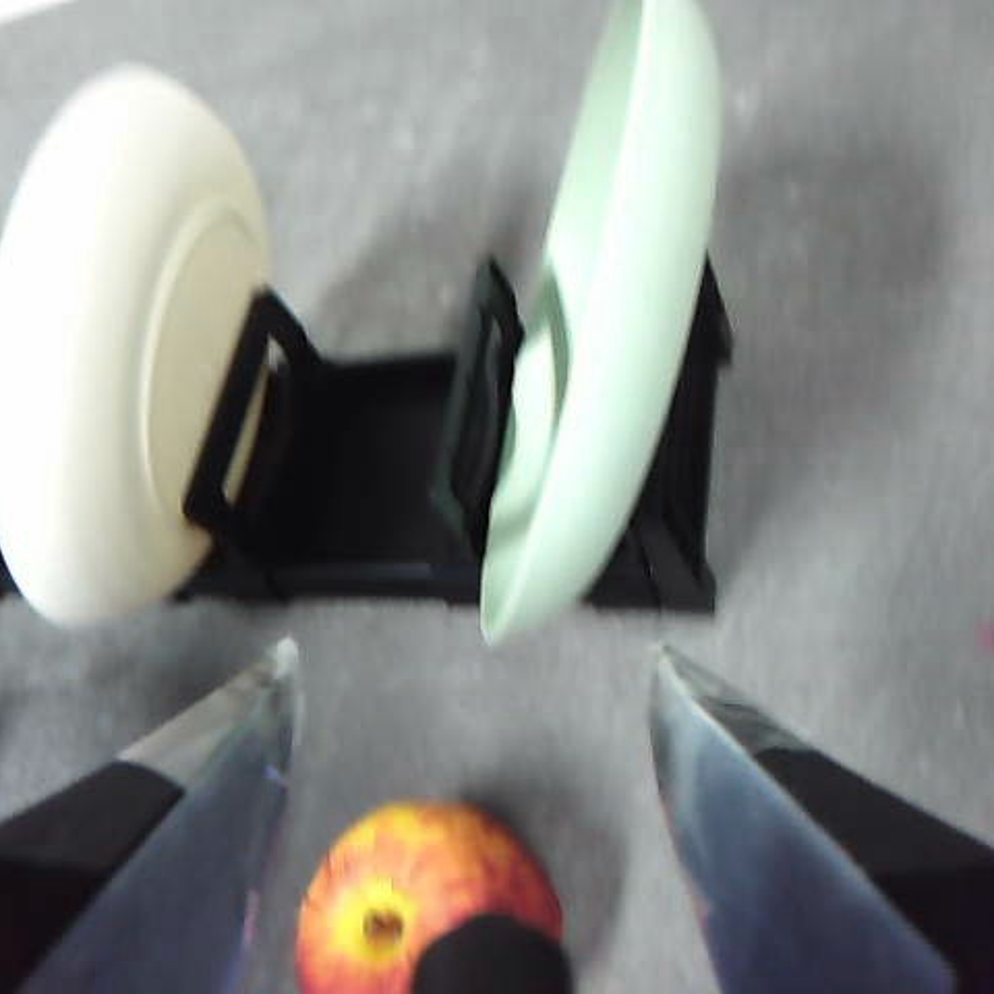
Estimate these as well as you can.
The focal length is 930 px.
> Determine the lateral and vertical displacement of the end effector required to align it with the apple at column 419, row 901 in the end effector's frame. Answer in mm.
left 15 mm / down 120 mm
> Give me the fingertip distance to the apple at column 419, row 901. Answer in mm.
roughly 144 mm
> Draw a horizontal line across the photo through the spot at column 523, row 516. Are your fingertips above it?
no
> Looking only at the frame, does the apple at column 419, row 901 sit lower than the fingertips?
yes
